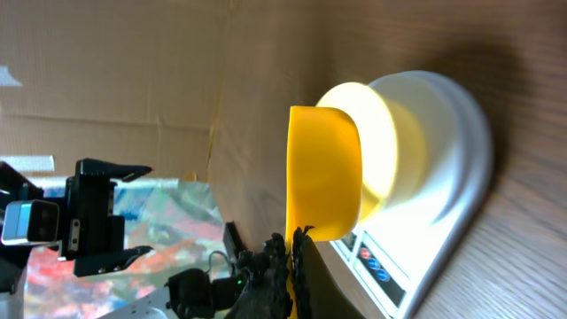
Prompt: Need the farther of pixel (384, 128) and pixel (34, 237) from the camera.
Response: Pixel (34, 237) sits farther back.

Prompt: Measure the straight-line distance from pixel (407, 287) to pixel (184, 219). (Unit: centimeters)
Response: Looks like 105.0cm.

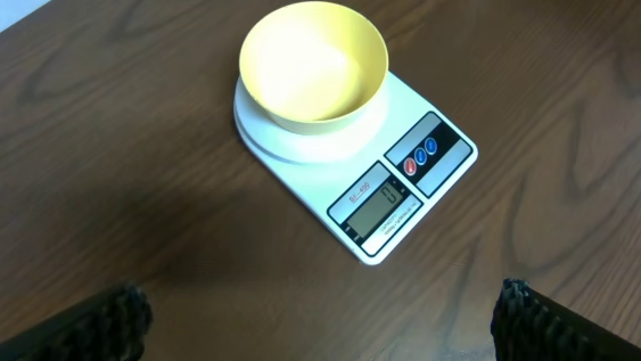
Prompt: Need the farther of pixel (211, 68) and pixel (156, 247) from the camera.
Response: Pixel (211, 68) sits farther back.

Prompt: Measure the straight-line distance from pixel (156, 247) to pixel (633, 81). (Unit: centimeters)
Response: Looks like 50.5cm.

